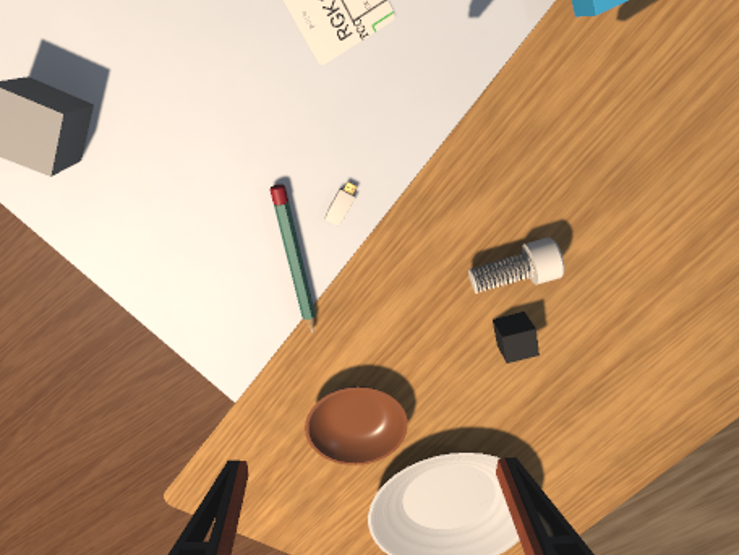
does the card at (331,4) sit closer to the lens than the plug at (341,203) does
yes
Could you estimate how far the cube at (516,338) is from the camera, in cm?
approx. 37.6 centimeters
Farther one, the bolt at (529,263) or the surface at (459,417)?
the surface at (459,417)
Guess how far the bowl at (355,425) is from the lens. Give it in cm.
approx. 43.5 centimeters
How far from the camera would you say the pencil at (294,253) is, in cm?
approx. 34.9 centimeters
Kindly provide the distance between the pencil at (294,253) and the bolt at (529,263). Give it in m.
approx. 0.169 meters
